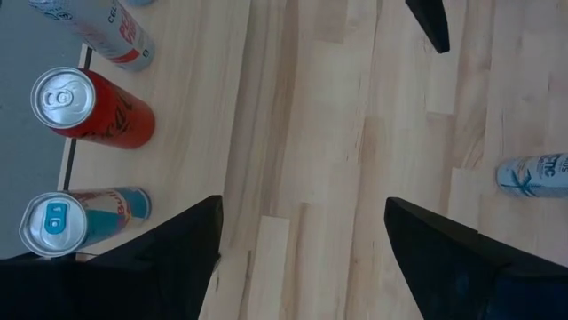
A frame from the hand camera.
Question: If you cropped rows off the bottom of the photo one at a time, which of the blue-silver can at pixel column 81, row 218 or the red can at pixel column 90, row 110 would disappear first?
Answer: The blue-silver can.

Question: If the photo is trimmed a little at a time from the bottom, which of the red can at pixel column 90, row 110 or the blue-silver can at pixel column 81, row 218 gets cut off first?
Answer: The blue-silver can.

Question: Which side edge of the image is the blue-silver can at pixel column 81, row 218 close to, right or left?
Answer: Left.

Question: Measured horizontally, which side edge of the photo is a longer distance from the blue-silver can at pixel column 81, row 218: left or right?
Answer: Right.

